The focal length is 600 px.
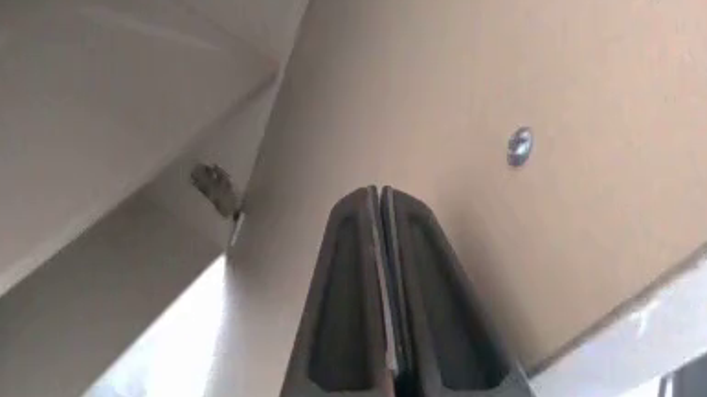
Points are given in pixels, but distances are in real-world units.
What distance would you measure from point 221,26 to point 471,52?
384 mm

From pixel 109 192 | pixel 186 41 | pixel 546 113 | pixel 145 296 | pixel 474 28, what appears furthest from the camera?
pixel 145 296

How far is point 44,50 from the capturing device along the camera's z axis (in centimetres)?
44.0

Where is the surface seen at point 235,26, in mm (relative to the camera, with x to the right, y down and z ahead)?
(-97, -141, 501)

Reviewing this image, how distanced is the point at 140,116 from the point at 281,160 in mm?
107

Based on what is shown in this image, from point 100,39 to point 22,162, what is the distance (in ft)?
0.44

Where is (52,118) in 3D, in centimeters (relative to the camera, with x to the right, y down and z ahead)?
(-20.6, -5.5, 40.6)

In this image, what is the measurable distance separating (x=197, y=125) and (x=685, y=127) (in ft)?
1.25

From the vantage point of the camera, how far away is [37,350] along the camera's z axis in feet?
1.86

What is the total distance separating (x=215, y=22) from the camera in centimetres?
50.8

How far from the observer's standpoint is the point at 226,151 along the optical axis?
23.19 inches

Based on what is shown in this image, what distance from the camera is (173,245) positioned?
0.70m

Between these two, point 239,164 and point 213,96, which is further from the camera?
point 239,164

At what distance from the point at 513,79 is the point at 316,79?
244 millimetres

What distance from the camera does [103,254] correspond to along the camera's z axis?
656 mm

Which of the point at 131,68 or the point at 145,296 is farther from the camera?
the point at 145,296

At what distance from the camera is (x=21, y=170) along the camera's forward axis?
37.3 centimetres

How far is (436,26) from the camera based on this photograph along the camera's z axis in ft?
0.64

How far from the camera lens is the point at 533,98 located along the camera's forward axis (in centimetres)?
13.3

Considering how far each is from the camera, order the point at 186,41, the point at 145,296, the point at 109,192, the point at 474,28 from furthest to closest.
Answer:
1. the point at 145,296
2. the point at 186,41
3. the point at 109,192
4. the point at 474,28

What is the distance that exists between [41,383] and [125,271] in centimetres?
14.8

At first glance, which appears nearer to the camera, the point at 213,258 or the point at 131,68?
the point at 131,68

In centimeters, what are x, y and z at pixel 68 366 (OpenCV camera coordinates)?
(-28.0, 16.5, 57.0)
